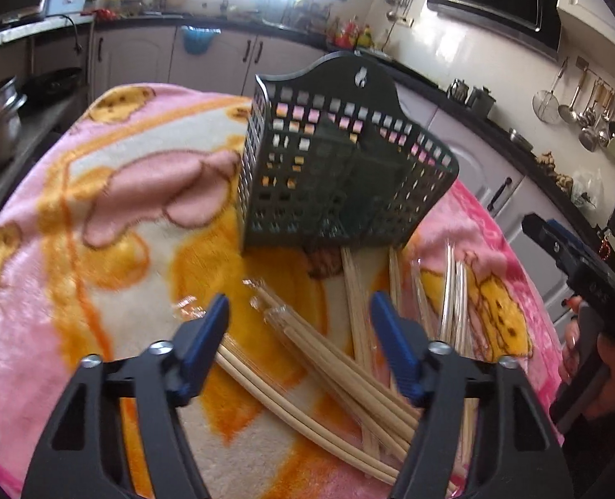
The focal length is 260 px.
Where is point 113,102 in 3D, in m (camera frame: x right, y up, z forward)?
(-0.346, 0.259, 0.304)

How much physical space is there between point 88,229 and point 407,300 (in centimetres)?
29.2

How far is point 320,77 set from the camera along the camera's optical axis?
0.174m

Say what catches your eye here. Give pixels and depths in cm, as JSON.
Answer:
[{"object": "dark basket", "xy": [339, 158], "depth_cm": 15.9}, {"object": "chopsticks", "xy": [339, 371], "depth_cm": 15.3}]

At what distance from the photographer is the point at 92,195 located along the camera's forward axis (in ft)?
0.552

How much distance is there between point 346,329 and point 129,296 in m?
0.157

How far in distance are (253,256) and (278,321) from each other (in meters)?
0.061

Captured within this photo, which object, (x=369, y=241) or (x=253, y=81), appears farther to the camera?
(x=253, y=81)

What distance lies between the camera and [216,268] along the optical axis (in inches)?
7.23

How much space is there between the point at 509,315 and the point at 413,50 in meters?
1.728

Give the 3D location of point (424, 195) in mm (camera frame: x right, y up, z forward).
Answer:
(106, 48, 212)

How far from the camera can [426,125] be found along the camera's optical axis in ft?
2.569

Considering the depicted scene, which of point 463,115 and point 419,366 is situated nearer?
point 419,366

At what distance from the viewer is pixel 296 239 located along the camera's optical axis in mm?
214

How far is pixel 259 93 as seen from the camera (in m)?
0.148

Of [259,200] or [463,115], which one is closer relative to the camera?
[259,200]

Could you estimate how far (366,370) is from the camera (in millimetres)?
162

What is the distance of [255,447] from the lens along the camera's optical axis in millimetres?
111
